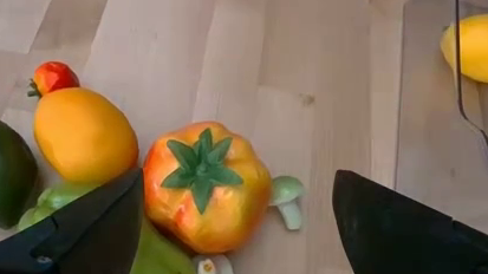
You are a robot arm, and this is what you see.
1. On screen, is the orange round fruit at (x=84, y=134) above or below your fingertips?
In the shot, the orange round fruit at (x=84, y=134) is above the fingertips.
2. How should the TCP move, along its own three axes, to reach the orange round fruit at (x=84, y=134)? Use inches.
Move 3.3 in to the left, 1.2 in down and 4.6 in forward.
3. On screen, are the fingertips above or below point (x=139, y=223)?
The fingertips appear above point (x=139, y=223) in the camera image.
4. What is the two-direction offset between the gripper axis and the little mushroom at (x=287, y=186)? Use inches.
Aligning the claw with the little mushroom at (x=287, y=186) in the gripper's frame takes 1.7 in to the right and 2.9 in down.
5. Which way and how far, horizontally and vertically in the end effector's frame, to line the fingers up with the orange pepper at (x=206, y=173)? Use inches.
In the gripper's own frame, pointing the fingers straight at the orange pepper at (x=206, y=173) calls for a shift of 0.4 in to the left and 1.9 in down.
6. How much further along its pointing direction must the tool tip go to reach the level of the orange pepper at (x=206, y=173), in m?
0.097 m from the fingertips.
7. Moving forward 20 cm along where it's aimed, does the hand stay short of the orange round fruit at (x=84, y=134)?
No.
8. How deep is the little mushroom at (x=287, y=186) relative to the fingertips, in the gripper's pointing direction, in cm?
Around 12.9 cm to go.
